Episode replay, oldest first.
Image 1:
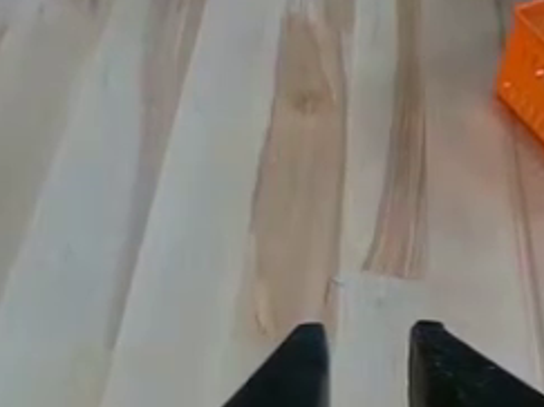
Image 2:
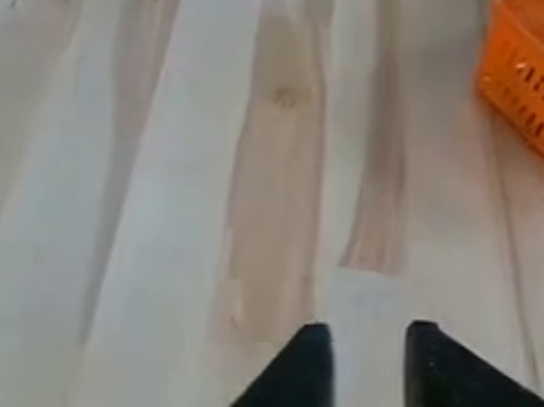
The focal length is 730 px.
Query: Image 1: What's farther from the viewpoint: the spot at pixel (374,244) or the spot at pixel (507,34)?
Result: spot at pixel (507,34)
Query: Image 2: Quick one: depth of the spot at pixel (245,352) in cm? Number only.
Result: 29.0
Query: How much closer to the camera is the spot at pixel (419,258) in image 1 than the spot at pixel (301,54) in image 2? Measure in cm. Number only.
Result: 6.6
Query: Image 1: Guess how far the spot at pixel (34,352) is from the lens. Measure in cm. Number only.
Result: 27.4
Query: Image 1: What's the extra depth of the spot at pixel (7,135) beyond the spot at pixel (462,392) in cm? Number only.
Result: 24.8
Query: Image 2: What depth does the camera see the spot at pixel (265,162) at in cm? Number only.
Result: 35.3
